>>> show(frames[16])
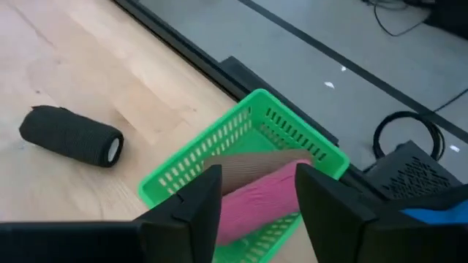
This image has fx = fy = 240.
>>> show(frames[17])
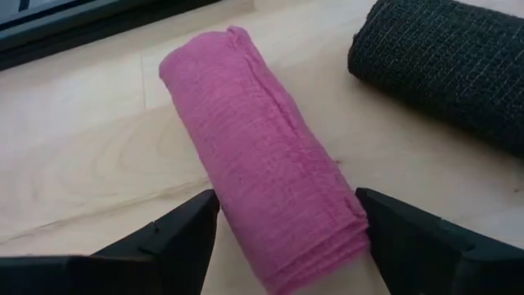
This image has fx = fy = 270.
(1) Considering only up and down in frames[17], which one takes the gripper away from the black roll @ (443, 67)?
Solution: down
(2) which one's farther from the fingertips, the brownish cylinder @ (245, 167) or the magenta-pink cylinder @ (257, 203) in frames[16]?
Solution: the brownish cylinder
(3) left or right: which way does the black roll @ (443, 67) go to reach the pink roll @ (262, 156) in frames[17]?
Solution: left
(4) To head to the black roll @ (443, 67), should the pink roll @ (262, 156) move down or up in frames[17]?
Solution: up
